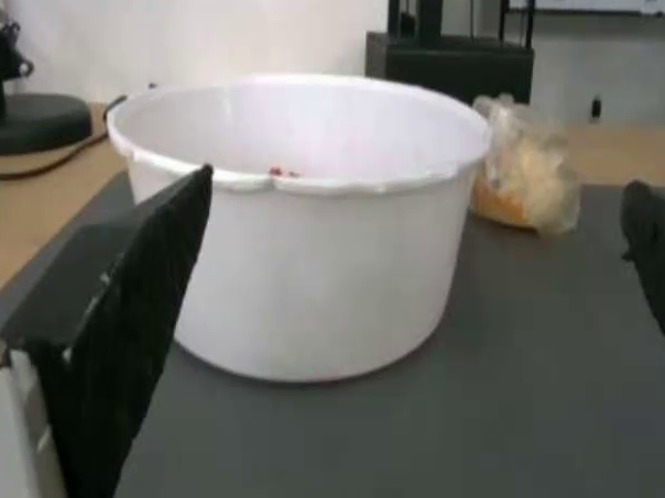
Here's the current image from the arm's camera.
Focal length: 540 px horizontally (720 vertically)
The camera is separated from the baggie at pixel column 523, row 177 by 40.9 centimetres.
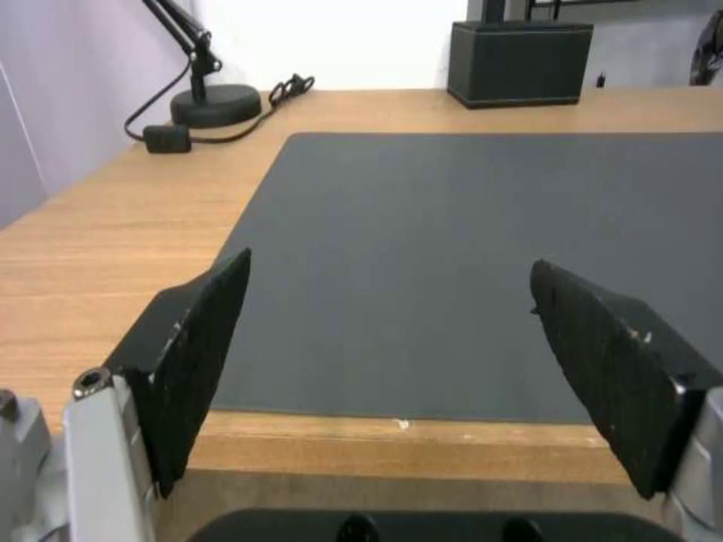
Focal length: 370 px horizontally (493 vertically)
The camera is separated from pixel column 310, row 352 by 21.3 centimetres.
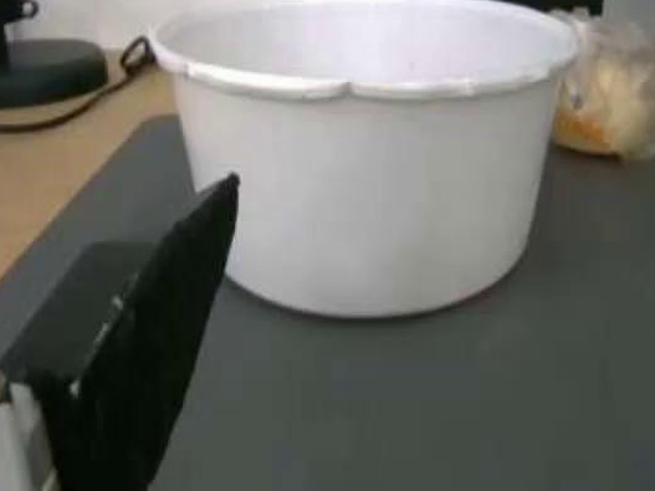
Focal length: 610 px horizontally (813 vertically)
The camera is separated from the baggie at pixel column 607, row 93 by 39.7 centimetres.
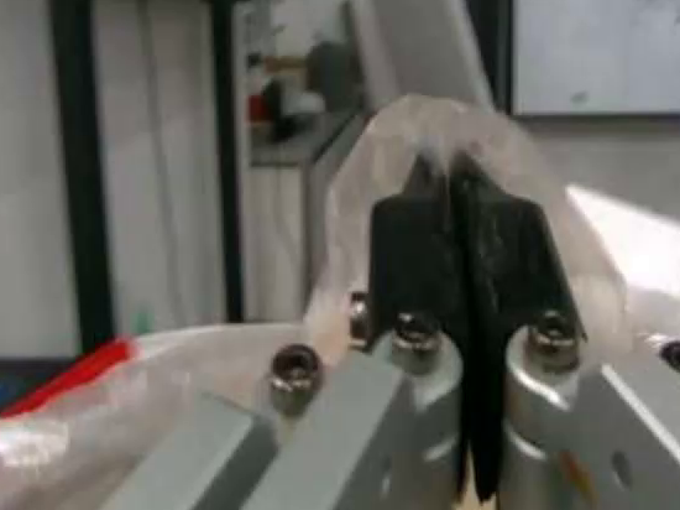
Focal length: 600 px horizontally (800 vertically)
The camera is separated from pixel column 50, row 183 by 90.0 centimetres.
